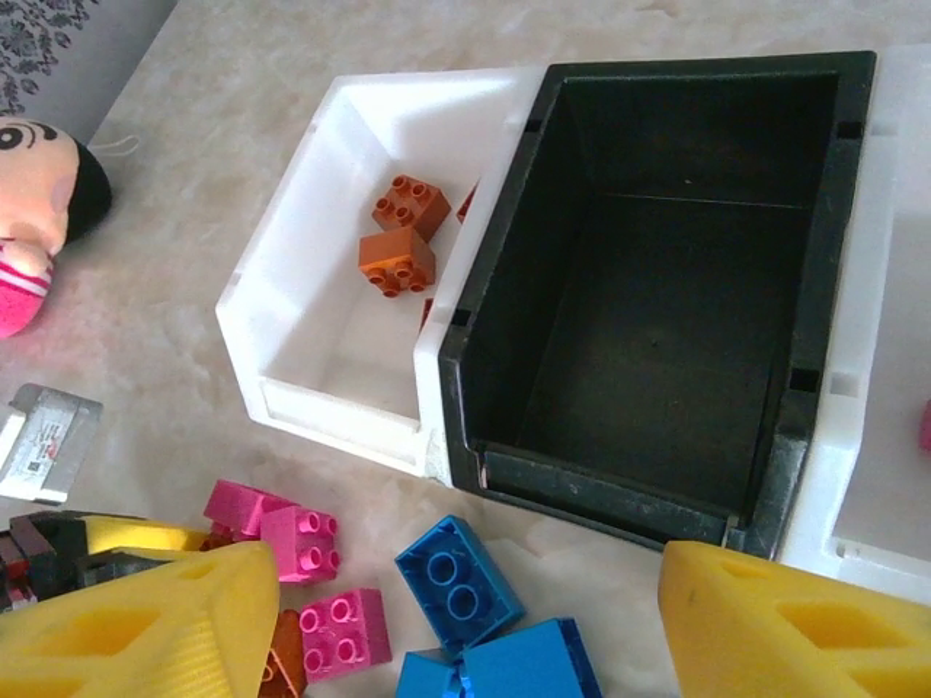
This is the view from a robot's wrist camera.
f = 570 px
1. After flipping this image so top swaps with bottom, is the orange-brown studded plastic brick at (282, 676) on the right or left?
Options: left | right
left
2. Is the claim 'the orange-brown studded plastic brick at (282, 676) is not on the left side of the photo' correct?
Options: no | yes
no
